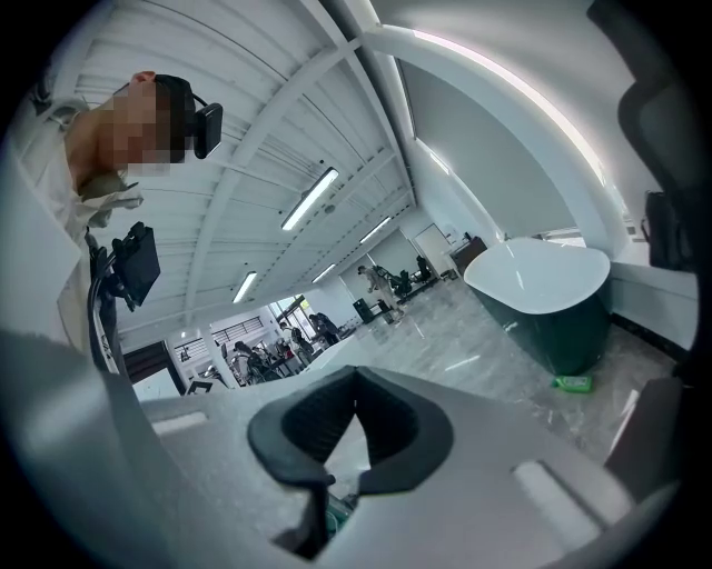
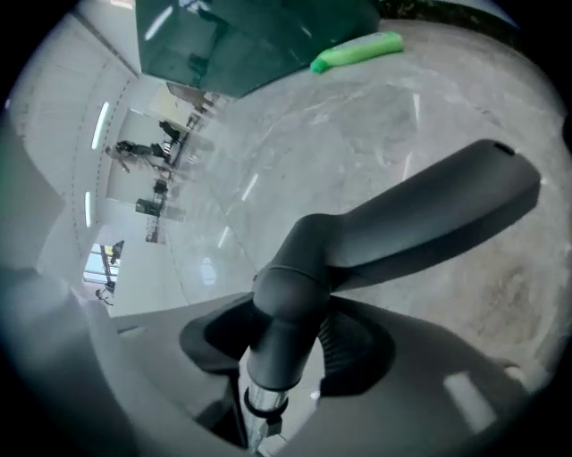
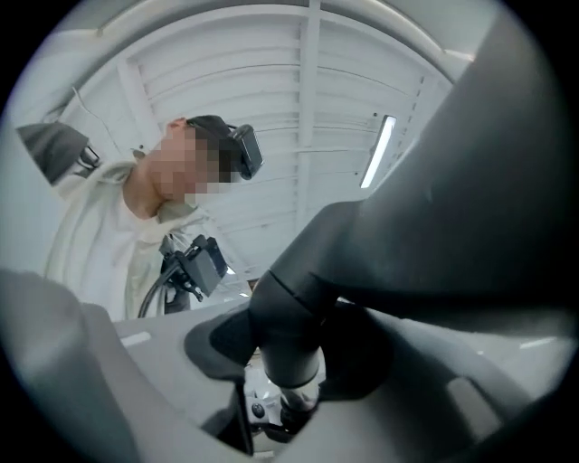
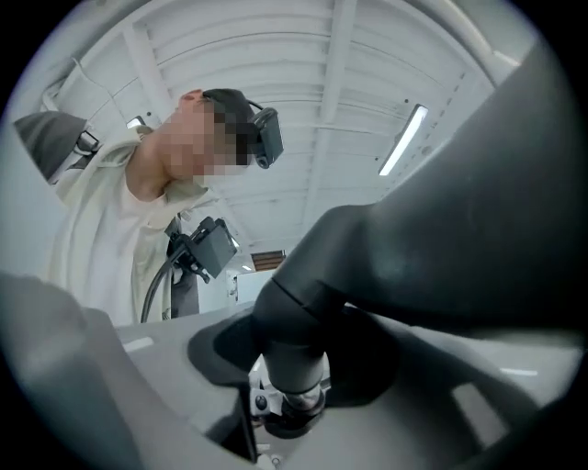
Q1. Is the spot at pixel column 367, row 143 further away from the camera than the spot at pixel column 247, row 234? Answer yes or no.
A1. No

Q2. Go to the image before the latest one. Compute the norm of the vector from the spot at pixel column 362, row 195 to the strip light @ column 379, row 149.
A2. 1.35 m

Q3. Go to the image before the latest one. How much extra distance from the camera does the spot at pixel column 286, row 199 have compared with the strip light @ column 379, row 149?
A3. 0.89 m

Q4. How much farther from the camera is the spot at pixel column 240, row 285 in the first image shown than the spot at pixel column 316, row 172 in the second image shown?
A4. 2.71 m

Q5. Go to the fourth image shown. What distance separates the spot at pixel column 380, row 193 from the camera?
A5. 2.87 m

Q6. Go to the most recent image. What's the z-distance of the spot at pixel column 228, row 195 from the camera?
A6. 2.38 m

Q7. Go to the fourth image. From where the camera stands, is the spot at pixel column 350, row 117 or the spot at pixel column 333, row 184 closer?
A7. The spot at pixel column 350, row 117

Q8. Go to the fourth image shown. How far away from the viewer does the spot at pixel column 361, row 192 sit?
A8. 2.79 m

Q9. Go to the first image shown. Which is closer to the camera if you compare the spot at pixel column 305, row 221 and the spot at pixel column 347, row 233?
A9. The spot at pixel column 305, row 221

